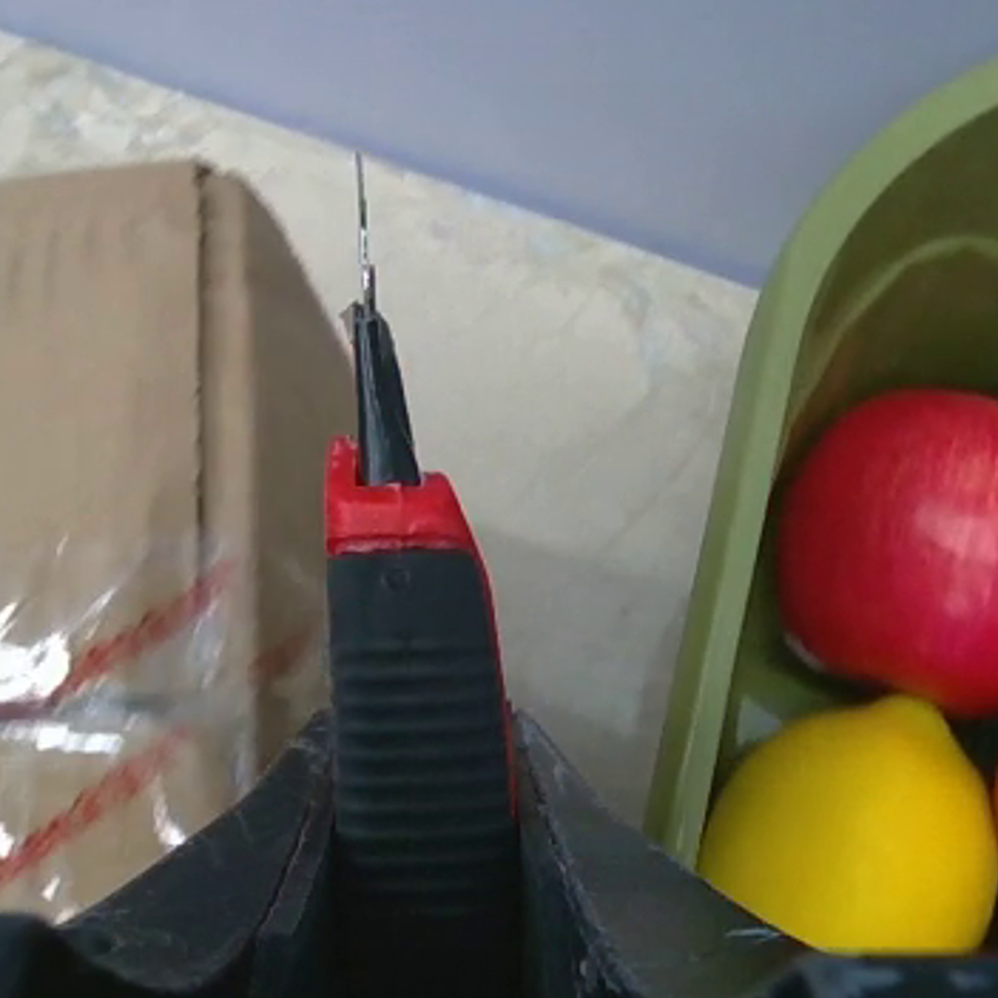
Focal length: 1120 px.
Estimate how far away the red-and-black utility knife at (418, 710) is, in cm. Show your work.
Physical span ≈ 1.6 cm
Endpoints: (333, 712), (506, 708)
Span in pixels = √((506 - 333)² + (712 - 708)²) = 173 px
Depth = focal length × physical span / span in pixels = 1120 × 1.6 / 173 = 10.4 cm
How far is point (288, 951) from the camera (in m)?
0.077
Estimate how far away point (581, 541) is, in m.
0.354
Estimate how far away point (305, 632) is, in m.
0.181
